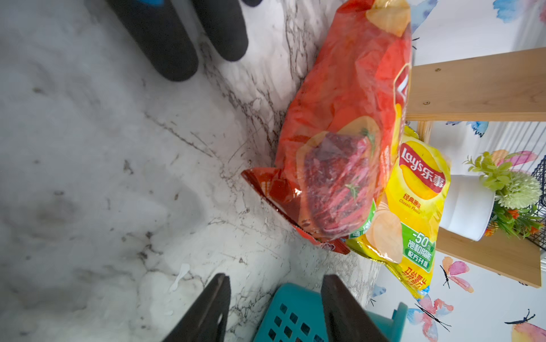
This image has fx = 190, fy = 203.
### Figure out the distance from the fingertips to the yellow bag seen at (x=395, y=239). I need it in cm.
Approx. 18.6 cm.

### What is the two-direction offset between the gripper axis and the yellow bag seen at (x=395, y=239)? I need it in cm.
13.7 cm right; 7.3 cm down.

